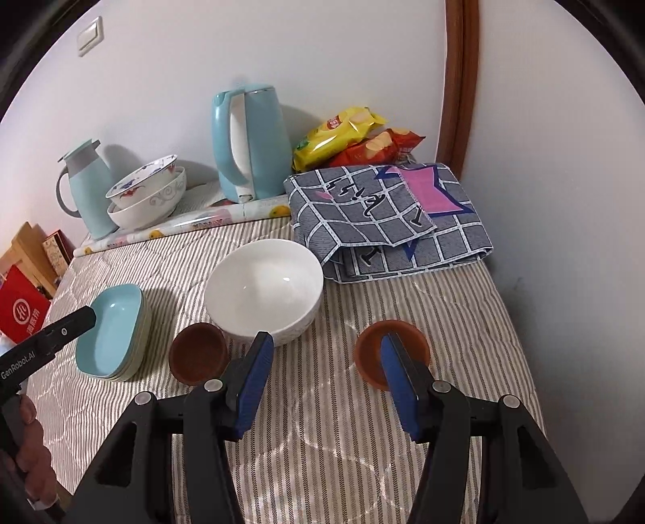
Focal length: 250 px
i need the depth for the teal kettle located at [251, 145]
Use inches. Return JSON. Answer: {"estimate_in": 13}
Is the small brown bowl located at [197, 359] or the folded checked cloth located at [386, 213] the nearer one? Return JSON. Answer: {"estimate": "small brown bowl"}
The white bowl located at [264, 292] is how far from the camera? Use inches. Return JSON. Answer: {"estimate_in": 11}
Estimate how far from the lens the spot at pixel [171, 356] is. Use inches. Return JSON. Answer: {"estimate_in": 8}
